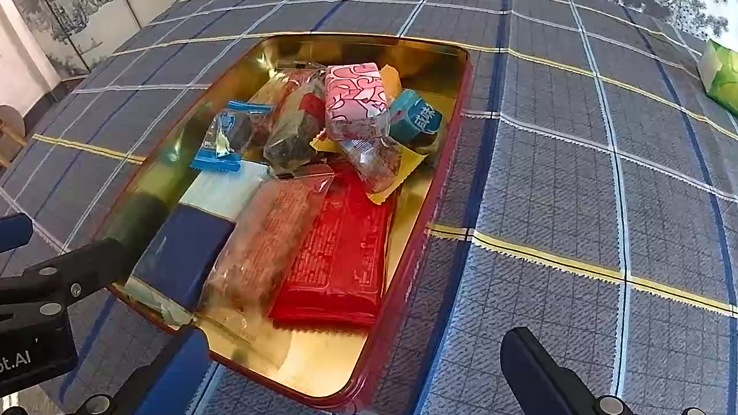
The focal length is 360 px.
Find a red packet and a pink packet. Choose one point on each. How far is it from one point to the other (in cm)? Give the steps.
Red packet: at (333, 284), depth ~ 17.5 cm
Pink packet: at (356, 98), depth ~ 17.5 cm
Gap in the image plane ~ 9.5 cm
Depth gap = 17.5 - 17.5 = 0.0 cm
Distance = sqrt(gap in the image plane**2 + depth gap**2) = sqrt(9.5**2 + 0.0**2) = 9.5 cm
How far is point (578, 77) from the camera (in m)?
0.27
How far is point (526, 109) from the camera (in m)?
0.25
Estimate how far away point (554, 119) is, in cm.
24.0
